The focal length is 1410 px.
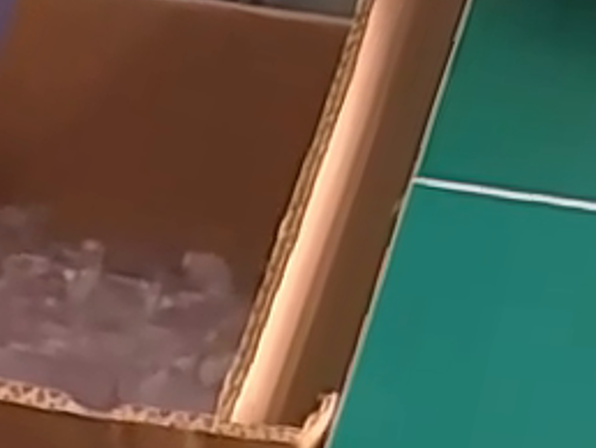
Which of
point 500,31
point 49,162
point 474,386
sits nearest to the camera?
point 474,386

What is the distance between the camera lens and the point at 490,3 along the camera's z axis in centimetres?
49.3

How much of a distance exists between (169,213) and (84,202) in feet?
0.187

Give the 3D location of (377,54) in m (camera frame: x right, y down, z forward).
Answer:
(0.026, -0.056, 0.462)

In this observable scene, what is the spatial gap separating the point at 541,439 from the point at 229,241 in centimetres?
51.8

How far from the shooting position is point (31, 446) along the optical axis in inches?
15.07

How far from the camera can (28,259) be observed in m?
0.907

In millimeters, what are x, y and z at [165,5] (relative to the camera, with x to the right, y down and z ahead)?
(-70, -115, 741)

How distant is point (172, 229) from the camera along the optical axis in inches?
34.32

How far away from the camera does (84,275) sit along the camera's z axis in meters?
0.899

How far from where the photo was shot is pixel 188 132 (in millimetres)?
787

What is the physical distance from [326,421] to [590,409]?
0.239 ft

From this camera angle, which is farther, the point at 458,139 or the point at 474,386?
the point at 458,139

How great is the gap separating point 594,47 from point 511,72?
34 millimetres

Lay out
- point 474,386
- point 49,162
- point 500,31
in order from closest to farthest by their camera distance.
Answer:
point 474,386, point 500,31, point 49,162

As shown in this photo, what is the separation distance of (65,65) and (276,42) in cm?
12.4

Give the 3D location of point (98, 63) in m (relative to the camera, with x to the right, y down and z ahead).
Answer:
(-0.109, -0.088, 0.772)

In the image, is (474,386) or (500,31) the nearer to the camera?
(474,386)

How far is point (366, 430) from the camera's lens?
0.405m

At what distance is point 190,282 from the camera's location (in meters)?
0.891

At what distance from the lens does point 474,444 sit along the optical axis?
38.8 cm

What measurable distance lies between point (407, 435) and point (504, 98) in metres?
0.161

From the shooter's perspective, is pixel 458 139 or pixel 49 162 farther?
pixel 49 162
